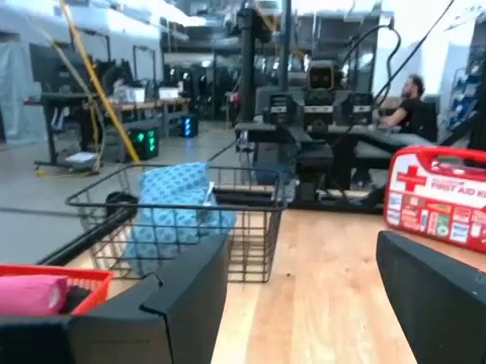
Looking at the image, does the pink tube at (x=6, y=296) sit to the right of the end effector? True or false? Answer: false
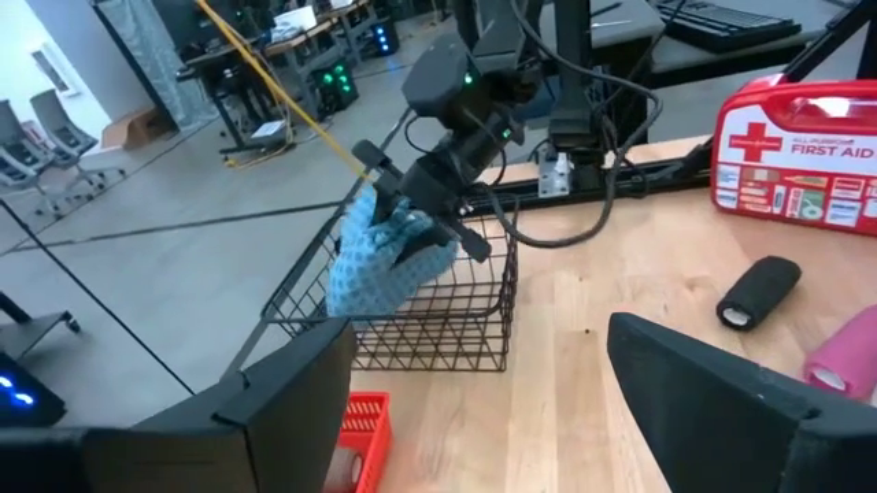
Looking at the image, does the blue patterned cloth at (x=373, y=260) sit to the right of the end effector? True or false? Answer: false
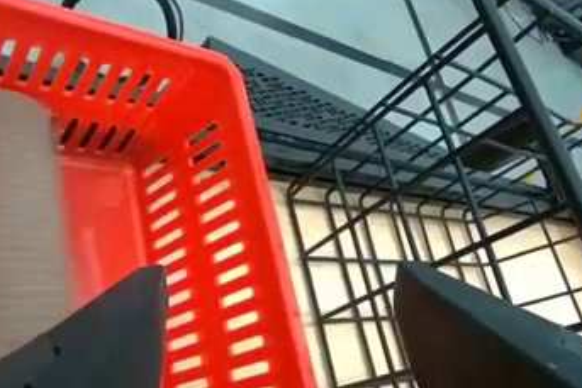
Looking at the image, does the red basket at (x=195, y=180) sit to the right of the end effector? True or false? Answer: false
